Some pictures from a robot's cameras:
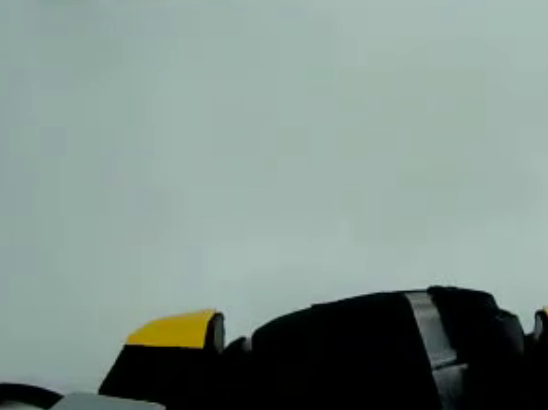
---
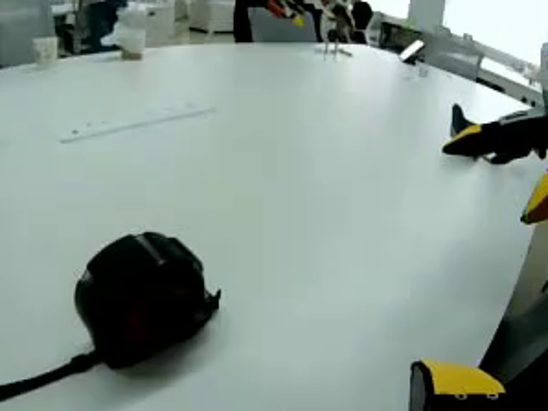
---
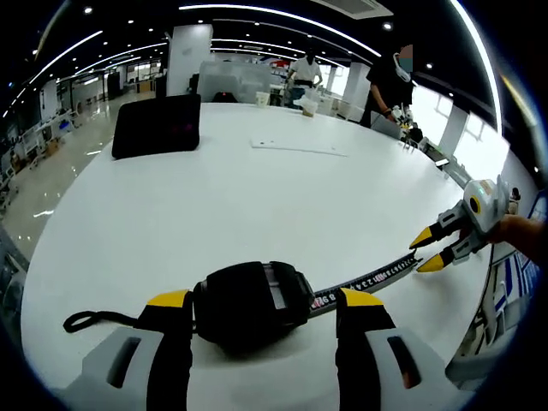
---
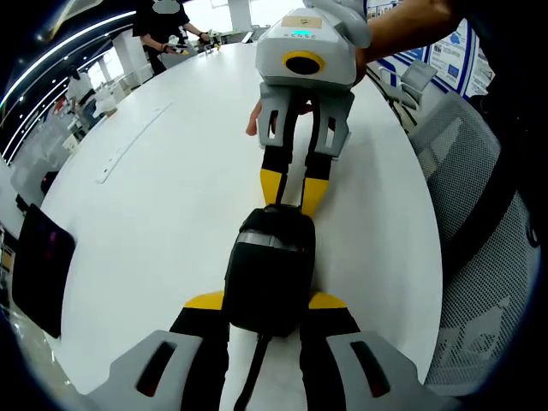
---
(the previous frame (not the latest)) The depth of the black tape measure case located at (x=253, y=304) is nine centimetres.
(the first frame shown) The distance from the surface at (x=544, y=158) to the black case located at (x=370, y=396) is twenty-one centimetres.
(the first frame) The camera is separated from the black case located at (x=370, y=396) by seven centimetres.
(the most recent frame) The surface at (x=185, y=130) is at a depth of thirty-one centimetres.
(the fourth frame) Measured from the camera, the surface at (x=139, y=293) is sixteen centimetres away.
